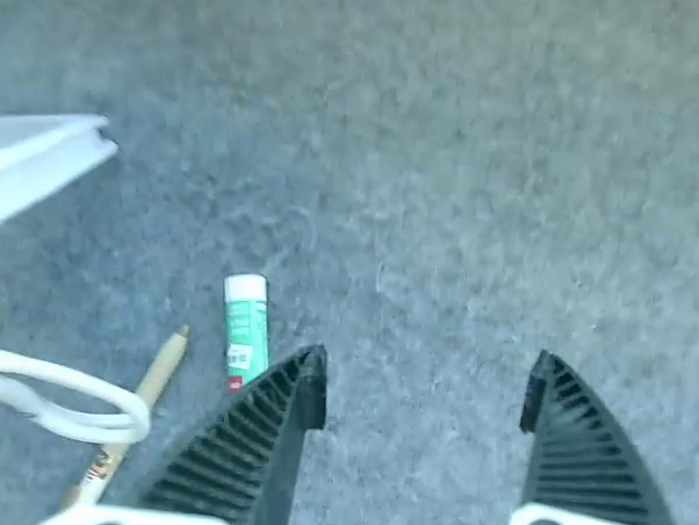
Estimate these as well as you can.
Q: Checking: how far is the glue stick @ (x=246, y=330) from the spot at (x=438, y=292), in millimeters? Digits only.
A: 96
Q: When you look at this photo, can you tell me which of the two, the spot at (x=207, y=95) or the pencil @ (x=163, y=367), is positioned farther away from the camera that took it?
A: spot at (x=207, y=95)
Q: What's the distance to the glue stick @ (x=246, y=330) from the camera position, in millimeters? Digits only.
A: 249
